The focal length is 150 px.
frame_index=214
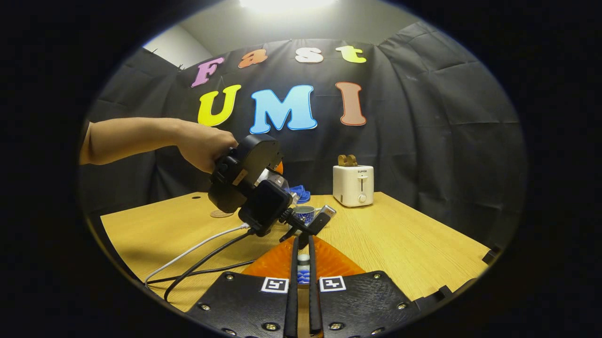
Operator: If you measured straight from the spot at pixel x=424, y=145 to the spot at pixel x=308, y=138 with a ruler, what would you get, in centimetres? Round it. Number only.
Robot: 59
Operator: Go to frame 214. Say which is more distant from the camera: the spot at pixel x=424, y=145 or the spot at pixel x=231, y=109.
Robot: spot at pixel x=231, y=109
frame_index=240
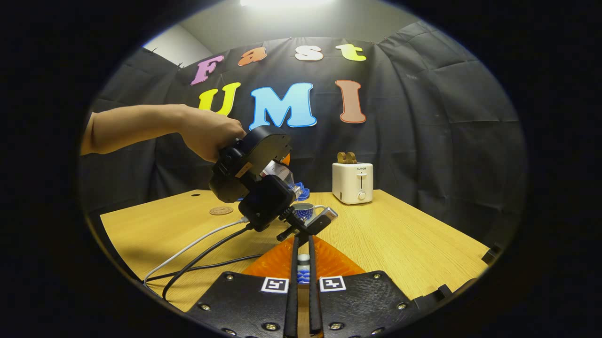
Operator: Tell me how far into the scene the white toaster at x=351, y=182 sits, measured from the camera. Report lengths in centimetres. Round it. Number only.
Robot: 51
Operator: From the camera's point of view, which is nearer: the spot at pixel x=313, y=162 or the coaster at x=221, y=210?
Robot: coaster at x=221, y=210
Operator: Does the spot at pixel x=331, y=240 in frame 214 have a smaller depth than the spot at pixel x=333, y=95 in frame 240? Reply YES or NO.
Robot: YES.
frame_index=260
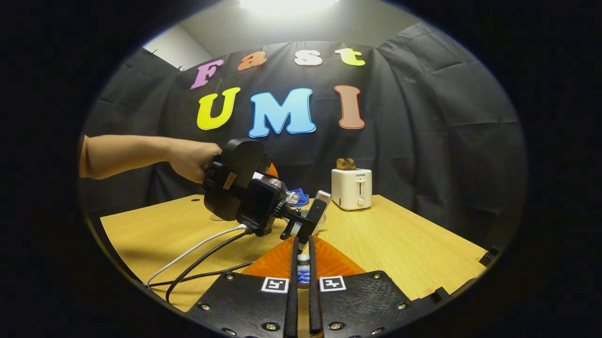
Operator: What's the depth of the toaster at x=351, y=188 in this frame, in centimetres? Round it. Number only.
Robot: 51
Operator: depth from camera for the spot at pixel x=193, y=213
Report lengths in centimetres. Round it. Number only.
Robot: 48
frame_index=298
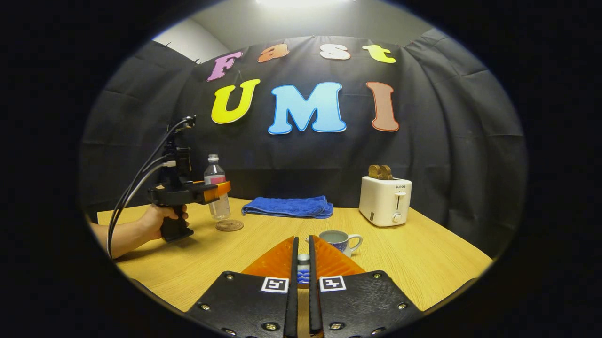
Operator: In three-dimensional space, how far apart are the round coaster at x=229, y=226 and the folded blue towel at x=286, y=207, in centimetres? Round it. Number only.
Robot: 24
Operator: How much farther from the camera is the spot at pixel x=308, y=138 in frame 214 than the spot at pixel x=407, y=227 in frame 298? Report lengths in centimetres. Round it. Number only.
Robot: 36
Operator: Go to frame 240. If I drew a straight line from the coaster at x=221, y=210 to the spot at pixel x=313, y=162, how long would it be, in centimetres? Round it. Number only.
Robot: 49
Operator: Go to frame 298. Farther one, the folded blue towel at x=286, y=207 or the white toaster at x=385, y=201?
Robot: folded blue towel
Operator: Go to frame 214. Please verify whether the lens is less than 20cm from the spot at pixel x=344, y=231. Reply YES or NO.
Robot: NO.
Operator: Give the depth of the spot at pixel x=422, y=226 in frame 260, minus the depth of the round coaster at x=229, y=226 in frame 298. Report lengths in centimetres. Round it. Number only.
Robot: -11
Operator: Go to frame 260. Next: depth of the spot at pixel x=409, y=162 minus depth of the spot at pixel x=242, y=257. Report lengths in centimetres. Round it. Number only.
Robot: 38
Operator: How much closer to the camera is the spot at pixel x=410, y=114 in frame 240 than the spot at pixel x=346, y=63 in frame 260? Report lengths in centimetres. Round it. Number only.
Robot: 14
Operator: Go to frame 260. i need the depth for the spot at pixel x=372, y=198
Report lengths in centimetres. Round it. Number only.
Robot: 67
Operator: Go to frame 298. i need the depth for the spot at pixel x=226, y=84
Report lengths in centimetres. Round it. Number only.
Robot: 70
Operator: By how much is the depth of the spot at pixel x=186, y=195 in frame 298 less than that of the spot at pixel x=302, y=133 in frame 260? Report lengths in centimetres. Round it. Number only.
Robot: 53
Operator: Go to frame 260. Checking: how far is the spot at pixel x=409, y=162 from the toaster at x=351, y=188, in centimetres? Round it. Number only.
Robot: 41
